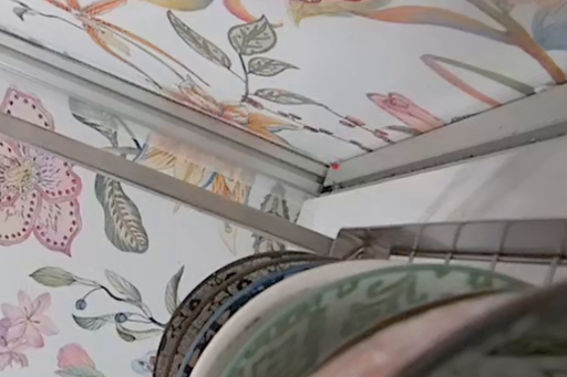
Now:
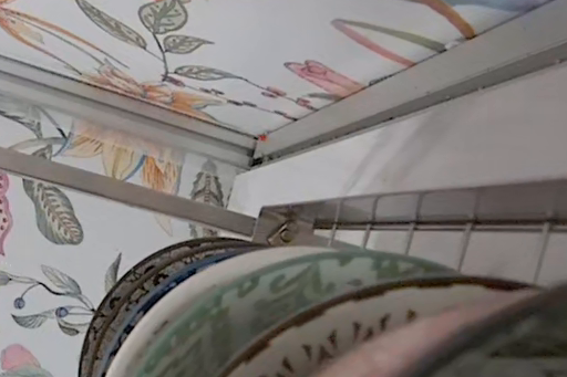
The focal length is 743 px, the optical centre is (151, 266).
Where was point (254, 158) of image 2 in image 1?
[323, 185]
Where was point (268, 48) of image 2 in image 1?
[353, 77]
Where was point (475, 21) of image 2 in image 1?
out of view
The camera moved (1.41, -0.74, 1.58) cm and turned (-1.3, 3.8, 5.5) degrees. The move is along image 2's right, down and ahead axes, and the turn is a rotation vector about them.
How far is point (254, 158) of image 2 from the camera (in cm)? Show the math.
Match in image 1: (323, 185)
Lens distortion: small, but non-square pixels can throw off triangulation
Depth by eye ≈ 78.2 cm
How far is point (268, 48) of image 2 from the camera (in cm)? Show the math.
Match in image 1: (353, 77)
Lens distortion: small, but non-square pixels can throw off triangulation
Depth by eye ≈ 52.2 cm
